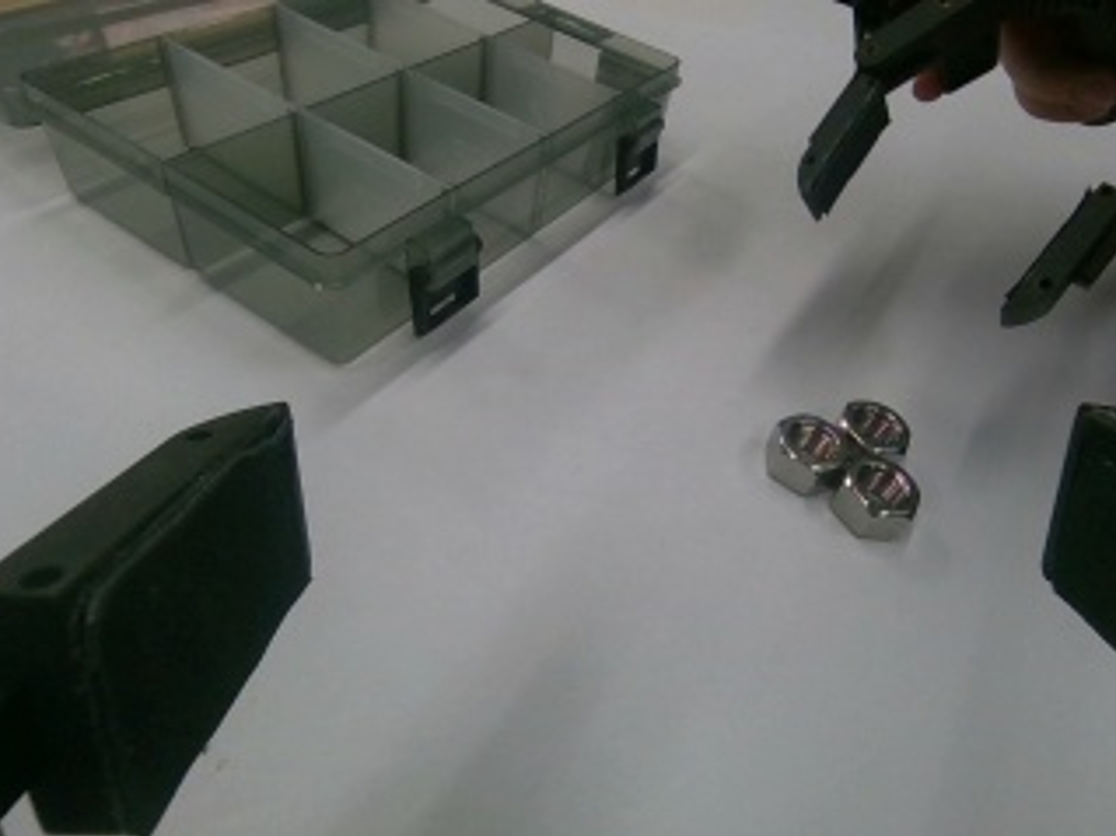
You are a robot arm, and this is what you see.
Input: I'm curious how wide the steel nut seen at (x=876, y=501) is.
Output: 2.0 centimetres.
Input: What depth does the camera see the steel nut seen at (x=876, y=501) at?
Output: 20.7 centimetres.
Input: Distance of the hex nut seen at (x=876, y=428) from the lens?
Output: 22.9 centimetres.
